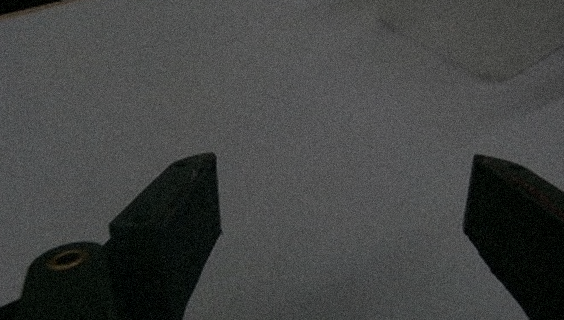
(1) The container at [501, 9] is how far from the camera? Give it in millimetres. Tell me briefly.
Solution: I'd estimate 208 mm.
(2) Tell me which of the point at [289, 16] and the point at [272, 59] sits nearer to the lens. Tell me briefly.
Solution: The point at [272, 59] is closer.
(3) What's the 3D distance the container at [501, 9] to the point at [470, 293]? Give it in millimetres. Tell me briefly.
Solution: About 163 mm apart.
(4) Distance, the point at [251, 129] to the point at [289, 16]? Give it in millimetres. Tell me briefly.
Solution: About 147 mm apart.
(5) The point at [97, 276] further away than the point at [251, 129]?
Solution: nope
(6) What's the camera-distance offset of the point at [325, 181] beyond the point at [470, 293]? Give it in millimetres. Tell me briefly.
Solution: It's 49 mm farther away.
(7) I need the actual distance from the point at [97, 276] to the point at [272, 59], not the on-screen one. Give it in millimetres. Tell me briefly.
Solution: About 244 mm.
